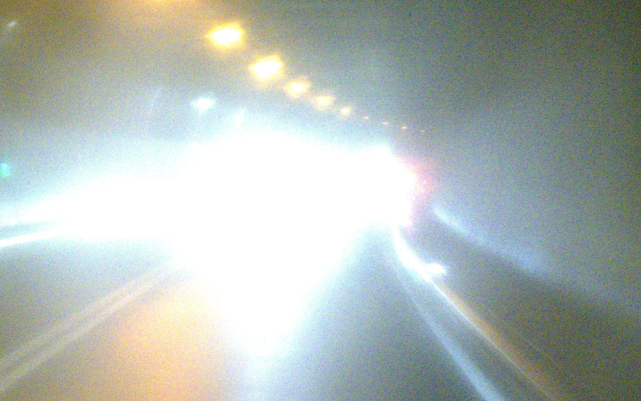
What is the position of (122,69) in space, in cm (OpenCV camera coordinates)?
(-595, -391, 4170)

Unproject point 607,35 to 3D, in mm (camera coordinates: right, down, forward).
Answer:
(2917, -1664, 14153)

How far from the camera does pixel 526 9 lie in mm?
18937

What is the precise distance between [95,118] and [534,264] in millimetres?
23391

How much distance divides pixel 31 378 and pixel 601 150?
7232mm

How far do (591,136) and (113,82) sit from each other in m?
27.4

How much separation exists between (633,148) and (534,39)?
611cm

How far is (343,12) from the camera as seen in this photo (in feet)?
103

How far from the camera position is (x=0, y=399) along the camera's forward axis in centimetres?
908

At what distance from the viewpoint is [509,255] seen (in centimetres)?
2139

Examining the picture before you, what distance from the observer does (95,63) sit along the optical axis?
125 ft

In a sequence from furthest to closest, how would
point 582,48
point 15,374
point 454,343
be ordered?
point 582,48 → point 454,343 → point 15,374

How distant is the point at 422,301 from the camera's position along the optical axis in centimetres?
1640

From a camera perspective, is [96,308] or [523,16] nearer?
[96,308]

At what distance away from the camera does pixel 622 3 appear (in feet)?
44.9

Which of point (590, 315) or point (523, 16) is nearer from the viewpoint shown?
point (590, 315)

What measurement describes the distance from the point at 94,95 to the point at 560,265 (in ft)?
82.9

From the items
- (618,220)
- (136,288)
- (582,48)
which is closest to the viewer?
(618,220)

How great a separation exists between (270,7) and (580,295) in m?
17.2

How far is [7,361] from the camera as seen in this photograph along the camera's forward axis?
1085 cm

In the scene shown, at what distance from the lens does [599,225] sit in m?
14.7

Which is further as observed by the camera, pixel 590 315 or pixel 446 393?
pixel 590 315

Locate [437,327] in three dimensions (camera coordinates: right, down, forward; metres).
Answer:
(1.17, 1.26, 13.89)
